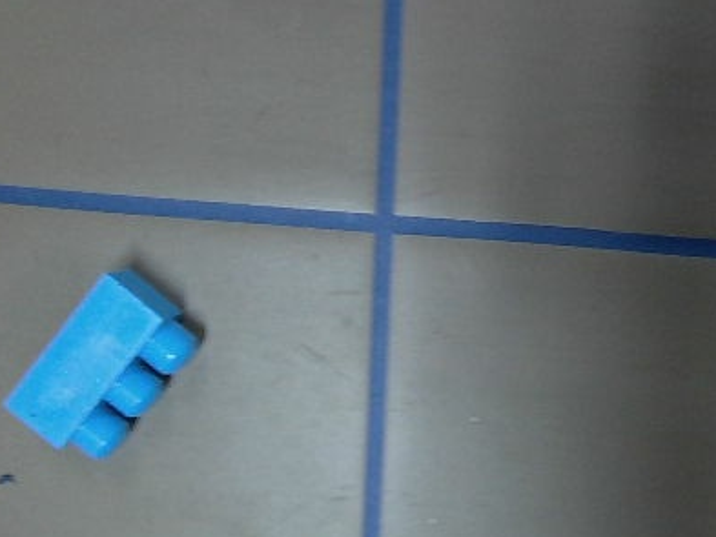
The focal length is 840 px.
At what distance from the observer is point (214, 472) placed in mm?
490

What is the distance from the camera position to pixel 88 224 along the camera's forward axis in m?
0.48

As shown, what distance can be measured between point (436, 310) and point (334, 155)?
100 millimetres

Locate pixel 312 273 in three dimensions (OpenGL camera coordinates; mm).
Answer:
(-25, -3, -472)

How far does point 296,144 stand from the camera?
467 millimetres

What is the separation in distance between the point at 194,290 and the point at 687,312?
0.27 m

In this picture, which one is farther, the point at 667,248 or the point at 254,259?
the point at 254,259

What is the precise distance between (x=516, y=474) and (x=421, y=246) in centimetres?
14.1

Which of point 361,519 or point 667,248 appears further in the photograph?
point 361,519

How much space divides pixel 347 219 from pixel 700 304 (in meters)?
0.20

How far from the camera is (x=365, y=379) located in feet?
1.55

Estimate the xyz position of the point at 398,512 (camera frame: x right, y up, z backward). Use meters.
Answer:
(0.023, -0.141, -0.479)

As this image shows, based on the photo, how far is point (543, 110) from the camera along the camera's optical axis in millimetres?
449

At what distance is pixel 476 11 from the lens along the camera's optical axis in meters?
0.45

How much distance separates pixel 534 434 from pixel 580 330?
0.212 ft

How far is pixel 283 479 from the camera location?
486 mm

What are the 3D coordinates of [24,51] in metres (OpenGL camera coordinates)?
(-0.176, 0.114, -0.481)

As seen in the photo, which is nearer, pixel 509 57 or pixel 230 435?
pixel 509 57

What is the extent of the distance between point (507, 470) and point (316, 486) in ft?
0.36

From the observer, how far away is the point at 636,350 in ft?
1.49

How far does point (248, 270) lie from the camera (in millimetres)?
477
